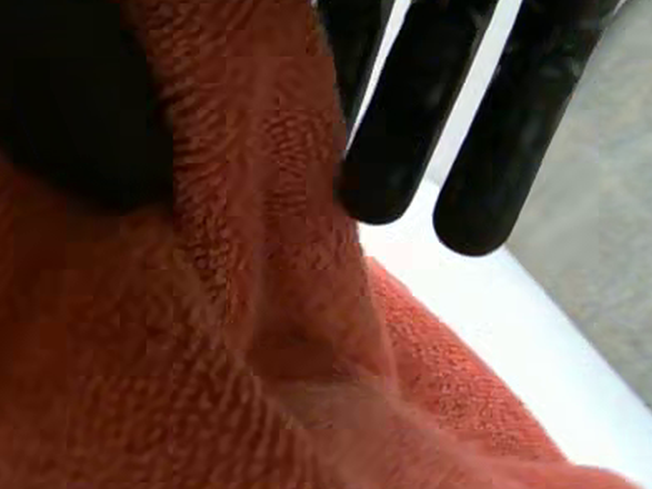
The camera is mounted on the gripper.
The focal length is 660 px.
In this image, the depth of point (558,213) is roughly 71.0 centimeters.
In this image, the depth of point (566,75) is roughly 11.8 centimeters.
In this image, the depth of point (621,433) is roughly 46.8 centimeters.
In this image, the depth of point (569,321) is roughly 64.2 centimeters.
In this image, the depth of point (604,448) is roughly 41.8 centimeters.
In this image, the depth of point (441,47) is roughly 12.7 centimeters.
